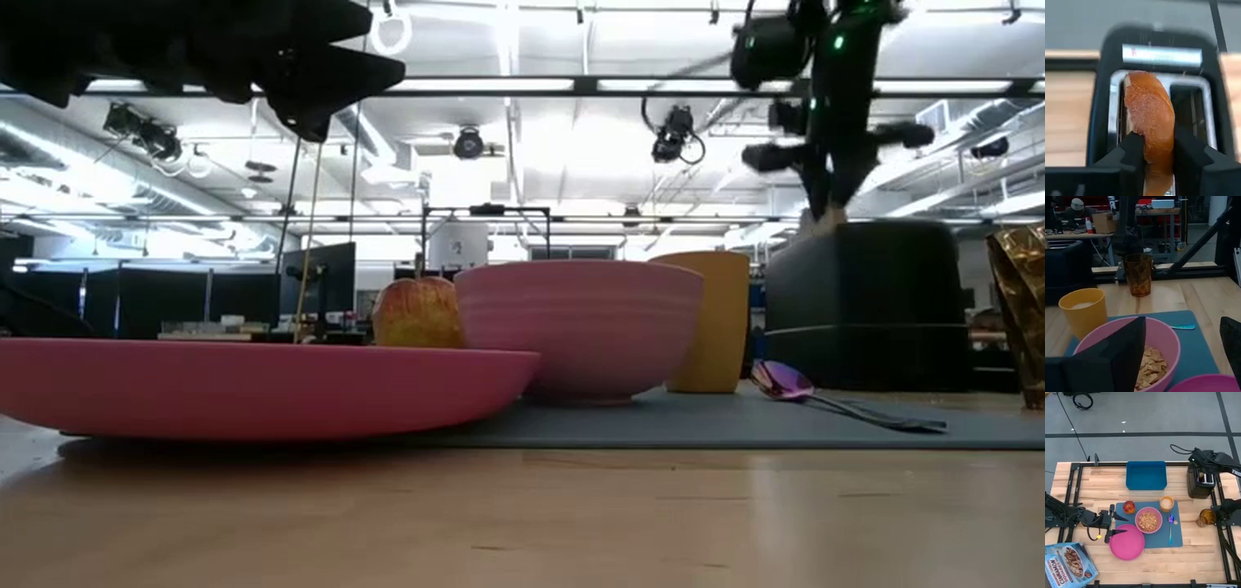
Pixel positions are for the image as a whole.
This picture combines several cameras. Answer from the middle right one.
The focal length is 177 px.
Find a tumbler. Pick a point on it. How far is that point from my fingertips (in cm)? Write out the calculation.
Where the fingertips would meet: pixel (1186, 326), depth ≈ 11.0 cm
Tumbler: pixel (1137, 274), depth ≈ 51.7 cm
Forward = object depth - fingertip depth = 51.7 - 11.0 = 40.7 cm
Right of the fingertips ≈ -10.7 cm
Down from the fingertips ≈ -8.2 cm
Total distance = √(forward² + right² + down²) = √(40.7² + (-10.7)² + (-8.2)²) = 42.9 cm
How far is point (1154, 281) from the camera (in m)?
0.656
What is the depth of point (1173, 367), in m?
0.226
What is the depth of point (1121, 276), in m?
0.646
